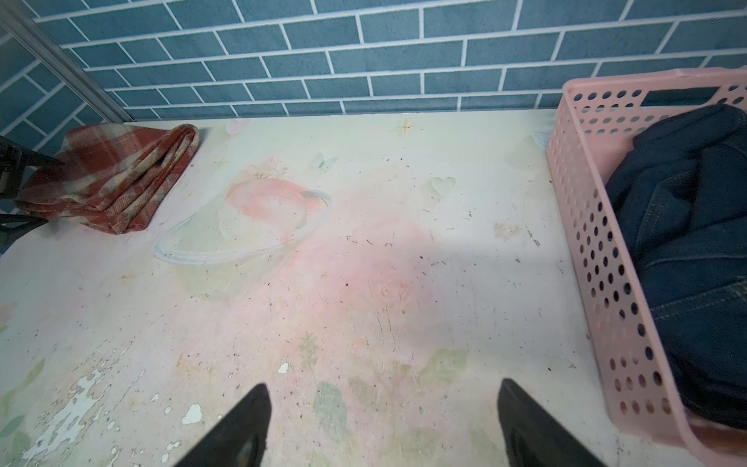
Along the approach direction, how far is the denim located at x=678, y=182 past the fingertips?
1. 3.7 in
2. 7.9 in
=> 2
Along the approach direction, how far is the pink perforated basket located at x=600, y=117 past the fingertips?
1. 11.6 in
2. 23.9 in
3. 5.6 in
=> 1
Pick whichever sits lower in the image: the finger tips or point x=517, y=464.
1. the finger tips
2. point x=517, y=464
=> 2
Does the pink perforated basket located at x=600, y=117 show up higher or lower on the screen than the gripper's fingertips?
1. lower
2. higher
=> 2
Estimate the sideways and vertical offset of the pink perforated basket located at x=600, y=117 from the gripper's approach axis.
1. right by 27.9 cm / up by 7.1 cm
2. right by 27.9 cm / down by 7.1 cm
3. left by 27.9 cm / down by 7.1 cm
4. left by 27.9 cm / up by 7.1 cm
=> 1
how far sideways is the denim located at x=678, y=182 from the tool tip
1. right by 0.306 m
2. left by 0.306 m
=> 1
